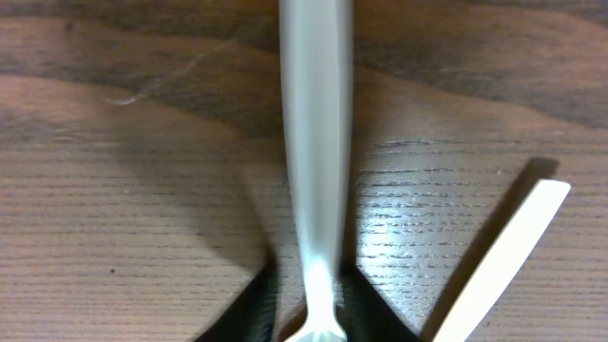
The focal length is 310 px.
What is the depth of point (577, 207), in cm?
8.2
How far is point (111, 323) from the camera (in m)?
0.11
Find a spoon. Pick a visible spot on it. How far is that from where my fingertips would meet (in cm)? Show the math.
Where the fingertips would meet: pixel (302, 280), depth ≈ 9.5 cm
Spoon: pixel (315, 19), depth ≈ 5.6 cm
Forward = object depth − fingertip depth = 5.6 − 9.5 = -3.9 cm
Right of the fingertips ≈ 0.3 cm
Down from the fingertips ≈ -6.2 cm
Distance = √(forward² + right² + down²) = √((-3.9)² + 0.3² + (-6.2)²) = 7.3 cm
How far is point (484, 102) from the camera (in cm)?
6.7
